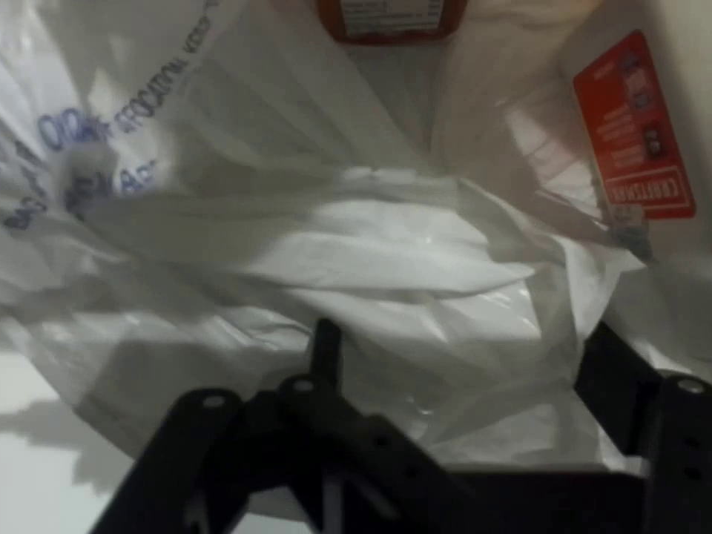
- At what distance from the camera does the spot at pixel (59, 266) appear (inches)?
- 6.4 in
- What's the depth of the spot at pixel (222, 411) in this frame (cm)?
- 10.9 cm
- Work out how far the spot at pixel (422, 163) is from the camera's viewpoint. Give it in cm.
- 16.0 cm
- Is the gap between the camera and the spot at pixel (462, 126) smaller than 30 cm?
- yes
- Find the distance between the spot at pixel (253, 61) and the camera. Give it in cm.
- 15.4 cm
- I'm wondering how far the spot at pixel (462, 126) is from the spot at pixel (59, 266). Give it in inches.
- 5.0 in
